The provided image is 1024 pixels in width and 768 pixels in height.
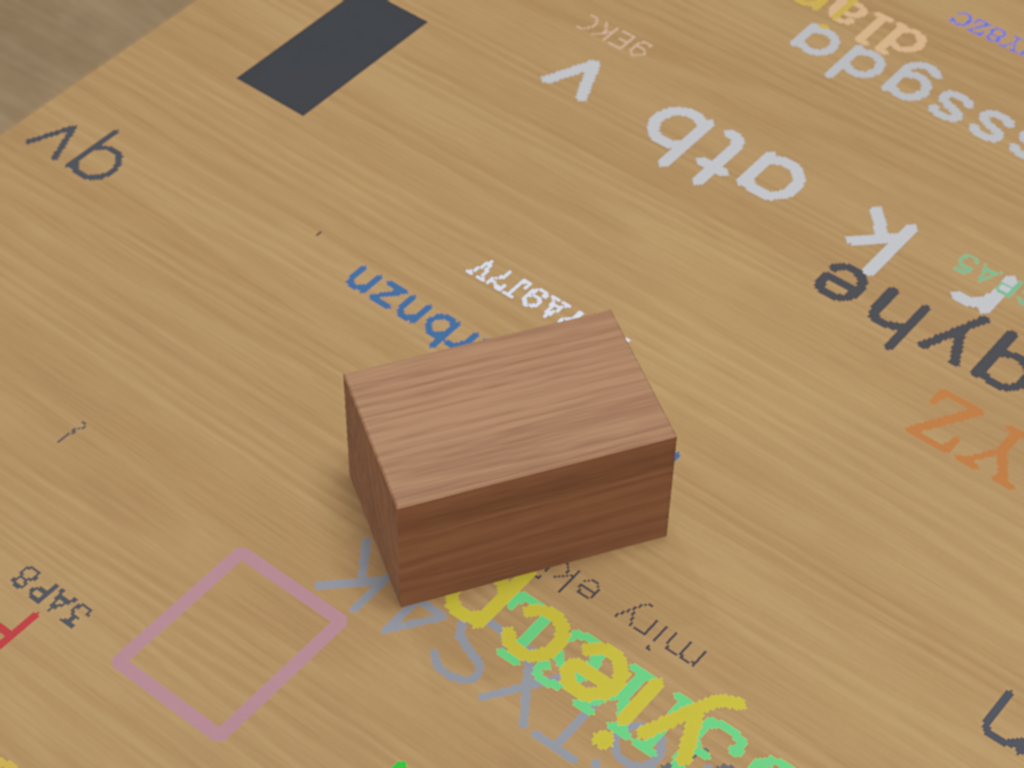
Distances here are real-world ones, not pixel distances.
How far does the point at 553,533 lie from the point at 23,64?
1.437 meters

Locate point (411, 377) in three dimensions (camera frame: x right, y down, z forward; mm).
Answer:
(-18, -1, 394)

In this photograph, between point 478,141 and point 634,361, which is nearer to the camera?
point 634,361

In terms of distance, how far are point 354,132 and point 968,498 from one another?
0.508 ft

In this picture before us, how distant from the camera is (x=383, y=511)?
0.389 m

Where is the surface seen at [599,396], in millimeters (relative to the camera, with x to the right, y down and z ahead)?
(15, 2, 392)

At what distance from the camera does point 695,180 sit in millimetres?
471

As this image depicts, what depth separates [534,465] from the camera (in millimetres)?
381

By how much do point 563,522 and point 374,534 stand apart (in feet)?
0.117

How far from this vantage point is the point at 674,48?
0.501m

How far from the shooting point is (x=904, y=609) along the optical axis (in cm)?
39.7

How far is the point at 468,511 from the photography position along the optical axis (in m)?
0.382

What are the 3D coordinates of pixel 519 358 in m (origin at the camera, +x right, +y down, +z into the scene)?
(0.001, -0.005, 0.398)

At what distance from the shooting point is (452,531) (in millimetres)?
384

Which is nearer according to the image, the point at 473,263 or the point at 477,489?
the point at 477,489

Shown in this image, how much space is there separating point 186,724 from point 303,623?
28 millimetres

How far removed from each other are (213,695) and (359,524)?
44 millimetres

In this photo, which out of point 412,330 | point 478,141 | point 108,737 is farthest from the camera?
point 478,141

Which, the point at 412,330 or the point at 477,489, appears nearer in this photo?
the point at 477,489

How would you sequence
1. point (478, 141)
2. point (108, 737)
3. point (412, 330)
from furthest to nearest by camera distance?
point (478, 141) > point (412, 330) > point (108, 737)

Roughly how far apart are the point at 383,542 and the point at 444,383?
0.030 metres

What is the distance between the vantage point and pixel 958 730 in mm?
380

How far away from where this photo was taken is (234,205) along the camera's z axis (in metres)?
0.464
